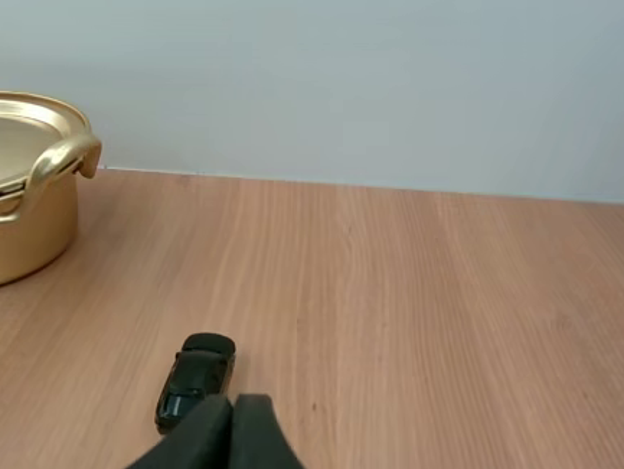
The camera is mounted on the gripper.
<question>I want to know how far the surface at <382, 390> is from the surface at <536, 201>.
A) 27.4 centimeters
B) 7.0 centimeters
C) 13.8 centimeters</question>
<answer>A) 27.4 centimeters</answer>
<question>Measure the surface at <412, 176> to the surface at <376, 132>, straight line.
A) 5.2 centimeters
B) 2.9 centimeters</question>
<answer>A) 5.2 centimeters</answer>
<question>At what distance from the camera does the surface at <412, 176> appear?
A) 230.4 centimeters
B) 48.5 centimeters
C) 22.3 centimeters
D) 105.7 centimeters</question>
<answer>B) 48.5 centimeters</answer>
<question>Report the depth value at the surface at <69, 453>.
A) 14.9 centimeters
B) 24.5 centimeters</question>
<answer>B) 24.5 centimeters</answer>
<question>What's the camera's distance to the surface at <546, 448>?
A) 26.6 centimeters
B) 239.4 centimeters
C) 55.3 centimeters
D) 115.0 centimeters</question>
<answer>A) 26.6 centimeters</answer>
